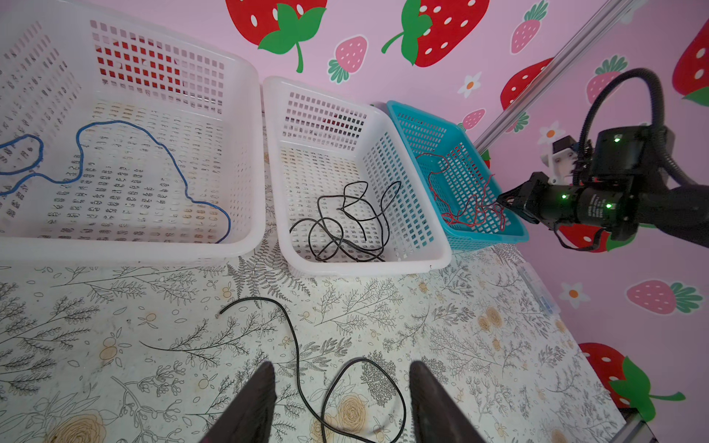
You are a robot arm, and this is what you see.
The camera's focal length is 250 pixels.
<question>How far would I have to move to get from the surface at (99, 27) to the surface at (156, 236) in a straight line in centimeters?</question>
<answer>They're about 28.5cm apart.</answer>
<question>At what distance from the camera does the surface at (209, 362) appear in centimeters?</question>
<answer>About 27.5cm.</answer>
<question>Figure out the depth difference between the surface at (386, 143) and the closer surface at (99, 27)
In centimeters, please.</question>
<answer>17.3cm farther.</answer>
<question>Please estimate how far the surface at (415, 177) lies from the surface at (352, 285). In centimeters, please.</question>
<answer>That's roughly 21.4cm.</answer>
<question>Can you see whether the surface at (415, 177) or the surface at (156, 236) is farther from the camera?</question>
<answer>The surface at (415, 177) is the farther one.</answer>
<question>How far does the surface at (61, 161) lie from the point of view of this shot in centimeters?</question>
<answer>Its depth is about 30.7cm.</answer>
